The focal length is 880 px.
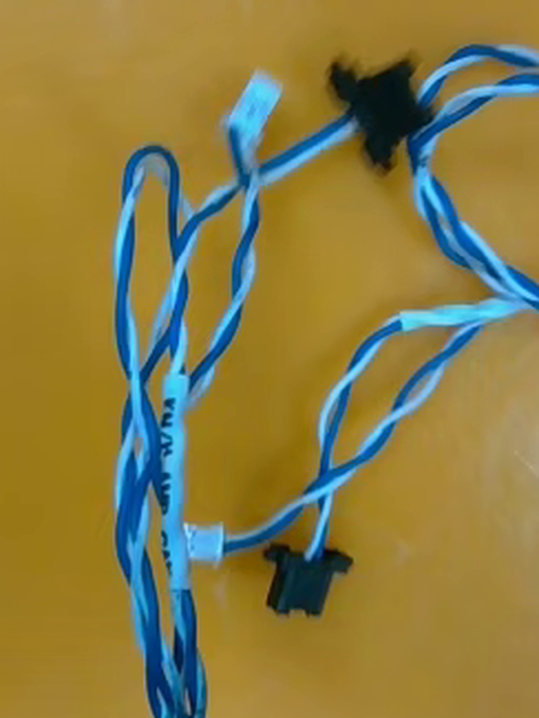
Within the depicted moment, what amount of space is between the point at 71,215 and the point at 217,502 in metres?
0.048

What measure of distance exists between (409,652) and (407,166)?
2.91 inches

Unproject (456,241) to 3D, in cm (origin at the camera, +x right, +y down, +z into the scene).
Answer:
(2.5, -1.6, 12.5)

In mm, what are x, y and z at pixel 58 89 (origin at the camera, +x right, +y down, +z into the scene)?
(-29, -37, 120)

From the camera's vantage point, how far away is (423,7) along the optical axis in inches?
4.71

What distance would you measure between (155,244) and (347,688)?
3.01 inches

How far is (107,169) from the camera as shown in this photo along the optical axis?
0.122m

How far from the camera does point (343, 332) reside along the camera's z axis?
5.01 inches

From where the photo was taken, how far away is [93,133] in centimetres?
12.1

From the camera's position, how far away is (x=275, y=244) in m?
0.125

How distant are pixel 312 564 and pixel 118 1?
83 mm

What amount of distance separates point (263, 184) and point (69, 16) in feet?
0.112

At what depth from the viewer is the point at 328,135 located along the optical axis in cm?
12.2

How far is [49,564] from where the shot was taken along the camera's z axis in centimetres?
13.3

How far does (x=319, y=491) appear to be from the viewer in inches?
5.06

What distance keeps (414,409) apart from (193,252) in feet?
0.129

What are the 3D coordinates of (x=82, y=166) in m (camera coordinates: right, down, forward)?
(-0.026, -0.027, 0.122)

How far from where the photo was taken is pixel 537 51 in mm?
121
